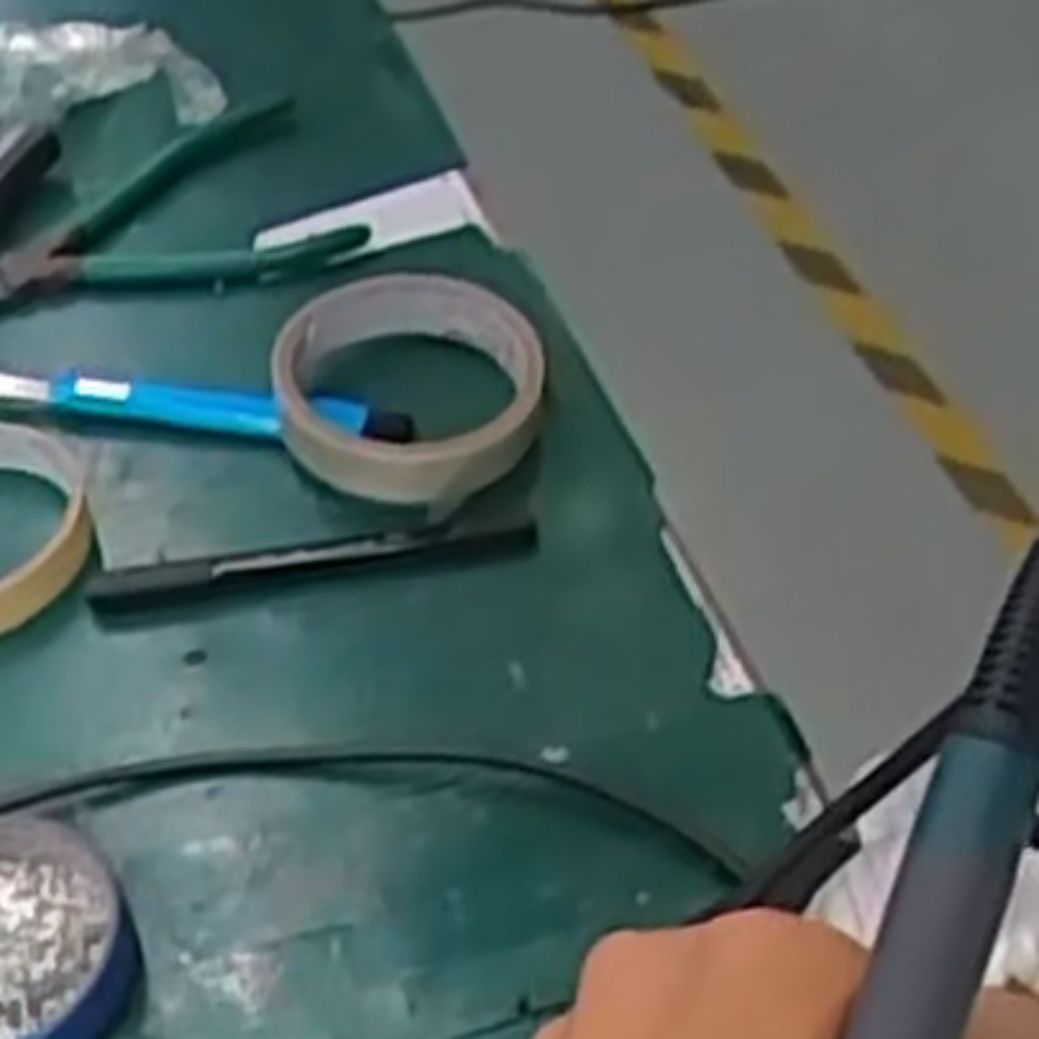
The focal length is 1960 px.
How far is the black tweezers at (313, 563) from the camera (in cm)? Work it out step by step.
Edges: (85, 596), (538, 530)
Actual span across the view ≈ 14.4 cm
Span in pixels = sqrt((538 - 85)^2 + (596 - 530)^2) = 458 px
Distance from the camera = focal length * actual span / span in pixels = 1960 * 14.4 / 458 = 61.6 cm
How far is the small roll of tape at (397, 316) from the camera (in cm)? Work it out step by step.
Edges: (271, 387), (545, 387)
Actual span across the view ≈ 9.0 cm
Span in pixels = 545 - 271 = 274 px
Distance from the camera = focal length * actual span / span in pixels = 1960 * 9.0 / 274 = 64.4 cm
